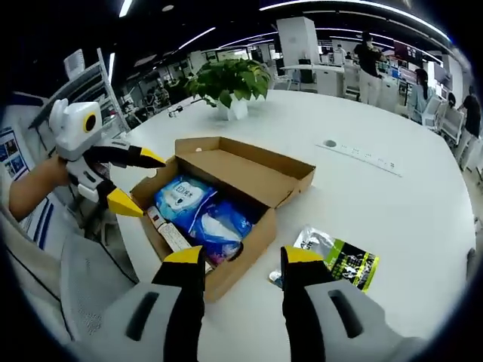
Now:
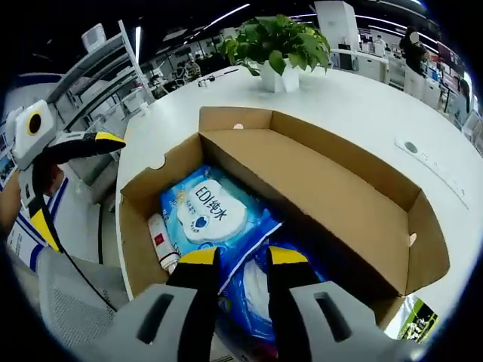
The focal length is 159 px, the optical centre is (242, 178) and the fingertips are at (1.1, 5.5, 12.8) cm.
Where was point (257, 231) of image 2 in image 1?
[206, 196]
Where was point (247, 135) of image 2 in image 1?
[204, 154]
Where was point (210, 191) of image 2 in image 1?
[184, 187]
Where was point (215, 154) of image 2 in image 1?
[186, 167]
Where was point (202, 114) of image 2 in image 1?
[176, 144]
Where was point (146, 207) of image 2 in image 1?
[145, 202]
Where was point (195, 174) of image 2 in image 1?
[174, 181]
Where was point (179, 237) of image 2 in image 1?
[168, 212]
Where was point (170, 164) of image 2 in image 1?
[159, 174]
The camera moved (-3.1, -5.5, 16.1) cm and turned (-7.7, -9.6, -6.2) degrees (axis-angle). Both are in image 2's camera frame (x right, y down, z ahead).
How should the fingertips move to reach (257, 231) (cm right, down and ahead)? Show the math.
Same point in image 1: (206, 196)
Lens distortion: small
With the camera's turn undone = (206, 196) rotated by (7.7, 9.6, 6.2) degrees = (233, 172)
Shift in y = 172 − 231 = -59 px
Pixels from centre = 172 − 178 = -6 px
Depth = (focal length × move down − pixels from centre × move ahead) ÷ shift = (159 × (-5.5) − (-6) × 16.1) ÷ (-59) = (-874.5 − (-96.6)) ÷ (-59) = -777.9 ÷ (-59) = 13.2 cm
Right of the camera ≈ 1.3 cm
Down from the camera ≈ 4.6 cm
From the fingertips = (right, down, depth) − fingertips = (1.3, 4.6, 13.2) − (1.1, 5.5, 12.8) = (0.2, -0.9, 0.4) cm
Between the fingers? yes
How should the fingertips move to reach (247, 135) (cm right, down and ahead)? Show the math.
Same point in image 1: (204, 154)
Lens distortion: too large to triangulate
Depth by eye ≈ 23.5 cm
Right of the camera = (x − centre x) × depth ÷ focal length = (247 − 242) × 23.5 ÷ 159 = 0.7 cm
Down from the camera = (y − centre y) × depth ÷ focal length = (135 − 178) × 23.5 ÷ 159 = -6.4 cm
From the fingertips = (right, down, depth) − fingertips = (0.7, -6.4, 23.5) − (1.1, 5.5, 12.8) = (-0.4, -11.9, 10.7) cm
Between the fingers? no
